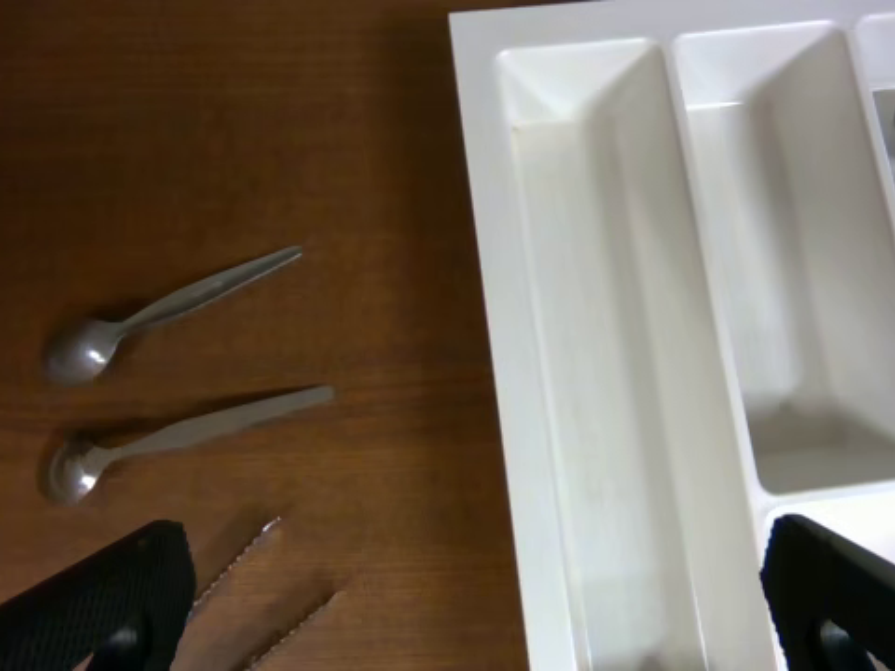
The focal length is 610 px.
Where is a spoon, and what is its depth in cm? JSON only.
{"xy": [81, 351], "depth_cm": 27.4}
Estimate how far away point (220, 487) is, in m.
0.273
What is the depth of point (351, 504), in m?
0.273
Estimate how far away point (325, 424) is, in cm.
27.9
